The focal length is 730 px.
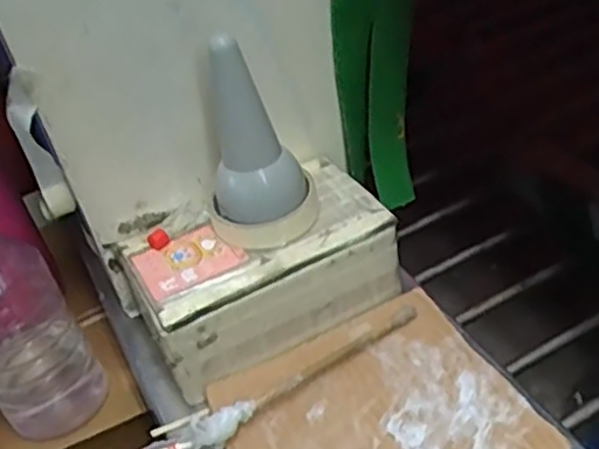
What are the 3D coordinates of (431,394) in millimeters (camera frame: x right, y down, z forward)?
(94, 121, 519)

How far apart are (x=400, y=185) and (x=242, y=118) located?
22.8 centimetres

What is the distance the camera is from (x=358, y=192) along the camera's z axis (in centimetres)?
59.5

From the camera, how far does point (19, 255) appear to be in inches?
23.16

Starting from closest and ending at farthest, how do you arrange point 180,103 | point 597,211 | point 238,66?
point 238,66
point 180,103
point 597,211

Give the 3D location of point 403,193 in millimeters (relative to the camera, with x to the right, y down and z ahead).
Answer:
(100, -30, 709)

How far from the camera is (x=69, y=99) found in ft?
1.646

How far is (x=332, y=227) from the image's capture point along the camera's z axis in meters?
0.558

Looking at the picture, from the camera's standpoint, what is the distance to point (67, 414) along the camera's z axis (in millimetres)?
681

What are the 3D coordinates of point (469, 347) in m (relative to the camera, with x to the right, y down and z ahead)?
(0.127, 0.092, 0.546)

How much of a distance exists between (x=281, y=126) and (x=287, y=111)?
0.56 inches

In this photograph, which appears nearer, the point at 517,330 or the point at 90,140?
the point at 90,140

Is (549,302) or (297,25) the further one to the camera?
(549,302)

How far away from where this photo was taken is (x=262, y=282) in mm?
531

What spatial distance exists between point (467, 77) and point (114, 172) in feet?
1.415

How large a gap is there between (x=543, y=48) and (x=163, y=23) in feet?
1.538

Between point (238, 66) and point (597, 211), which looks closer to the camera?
point (238, 66)

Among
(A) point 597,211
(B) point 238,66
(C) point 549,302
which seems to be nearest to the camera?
(B) point 238,66

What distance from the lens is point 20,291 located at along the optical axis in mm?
624

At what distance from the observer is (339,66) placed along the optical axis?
612 mm

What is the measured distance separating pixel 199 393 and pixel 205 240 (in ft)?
0.377

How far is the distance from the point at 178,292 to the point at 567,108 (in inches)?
19.97

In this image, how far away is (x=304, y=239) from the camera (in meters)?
0.552
